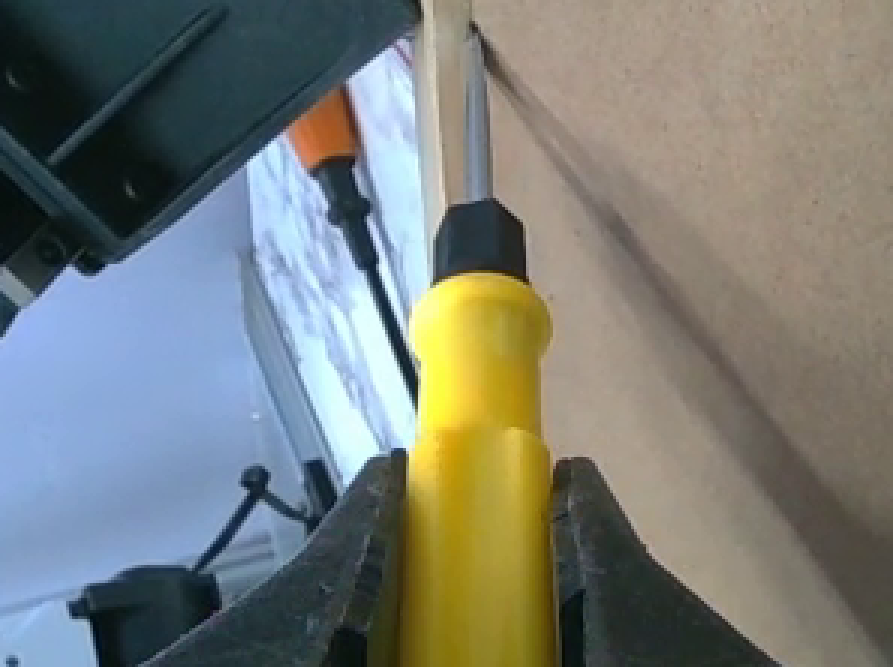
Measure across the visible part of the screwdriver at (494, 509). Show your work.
Actual size ≈ 1.5 cm
Opposite edges: (407, 509), (548, 509)
Size in pixels = 548 − 407 = 141 px
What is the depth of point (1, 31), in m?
0.222
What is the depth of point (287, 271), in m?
0.660
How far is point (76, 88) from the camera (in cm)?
22.6
